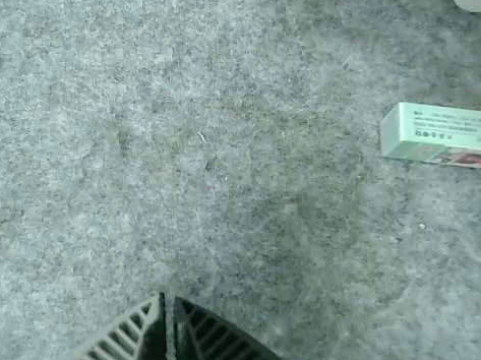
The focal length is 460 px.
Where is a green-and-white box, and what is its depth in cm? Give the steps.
Location: (456, 138)
Edge pixels: (452, 165), (459, 109)
Size in pixels = sqrt((459 - 452)^2 + (165 - 109)^2) = 56 px
Real size: about 2.1 cm
Distance from the camera = focal length * real size / size in pixels = 460 * 2.1 / 56 = 17.2 cm
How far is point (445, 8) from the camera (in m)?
0.206
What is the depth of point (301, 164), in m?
0.177
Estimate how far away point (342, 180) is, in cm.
17.6
